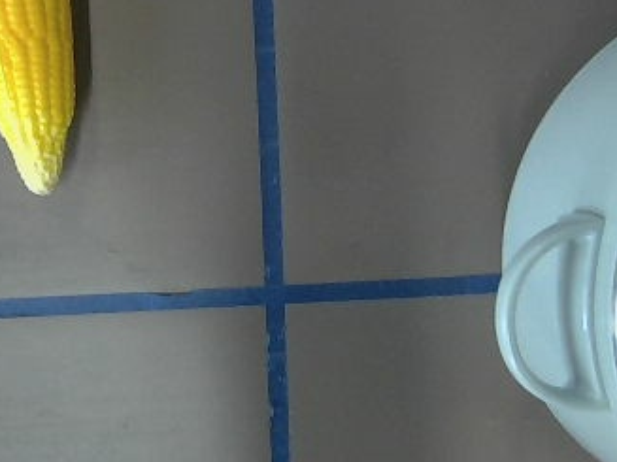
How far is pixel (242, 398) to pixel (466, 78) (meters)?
Approximately 0.195 m
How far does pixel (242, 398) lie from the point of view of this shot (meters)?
Approximately 0.444 m
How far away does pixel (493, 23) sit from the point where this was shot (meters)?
Approximately 0.431 m
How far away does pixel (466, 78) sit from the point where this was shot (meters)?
Approximately 0.433 m
